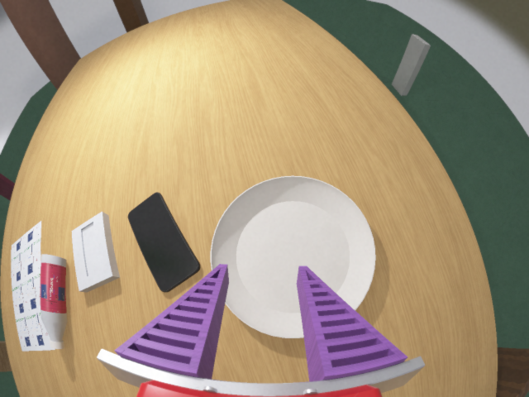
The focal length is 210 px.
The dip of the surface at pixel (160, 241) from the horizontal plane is 0°.
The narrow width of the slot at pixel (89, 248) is 0.035 m.
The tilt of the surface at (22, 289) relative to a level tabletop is 0°.
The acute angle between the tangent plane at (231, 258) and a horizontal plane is 29°.
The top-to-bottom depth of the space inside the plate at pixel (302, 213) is 0.020 m.
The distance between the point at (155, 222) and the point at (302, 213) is 0.214 m.
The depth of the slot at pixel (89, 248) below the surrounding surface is 0.004 m.
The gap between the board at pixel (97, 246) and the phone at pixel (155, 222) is 0.046 m.
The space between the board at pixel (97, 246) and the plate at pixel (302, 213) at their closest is 0.162 m.
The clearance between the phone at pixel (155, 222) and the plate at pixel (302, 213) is 0.027 m.
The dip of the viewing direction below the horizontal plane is 66°.
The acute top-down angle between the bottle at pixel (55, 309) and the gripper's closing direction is 80°.
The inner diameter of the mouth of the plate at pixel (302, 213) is 0.205 m.
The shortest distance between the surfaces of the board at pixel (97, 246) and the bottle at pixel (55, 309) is 0.031 m.
